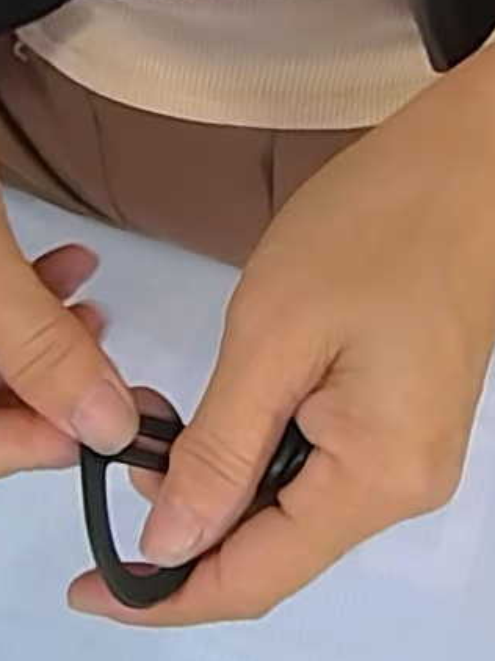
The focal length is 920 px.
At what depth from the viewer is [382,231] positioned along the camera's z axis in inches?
7.21

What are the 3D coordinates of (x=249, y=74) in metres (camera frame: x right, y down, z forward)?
(0.000, -0.080, 0.303)

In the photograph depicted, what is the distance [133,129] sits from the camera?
0.337 metres

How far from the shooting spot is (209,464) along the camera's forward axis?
0.190 meters

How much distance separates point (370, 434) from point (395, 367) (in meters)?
0.014

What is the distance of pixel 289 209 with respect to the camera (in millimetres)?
196

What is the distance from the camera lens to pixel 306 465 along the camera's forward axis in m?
0.189

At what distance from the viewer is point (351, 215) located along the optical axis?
0.614 ft

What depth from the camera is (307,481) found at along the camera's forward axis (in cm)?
18.7

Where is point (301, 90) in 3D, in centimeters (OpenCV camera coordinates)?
(1.6, -7.5, 30.4)

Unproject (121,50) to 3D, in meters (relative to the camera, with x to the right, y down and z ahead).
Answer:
(-0.041, -0.089, 0.309)

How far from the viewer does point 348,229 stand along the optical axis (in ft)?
0.610

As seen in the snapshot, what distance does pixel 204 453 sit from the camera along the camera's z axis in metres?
0.191

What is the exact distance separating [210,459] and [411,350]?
46 millimetres

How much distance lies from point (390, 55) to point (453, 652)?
24.6 cm
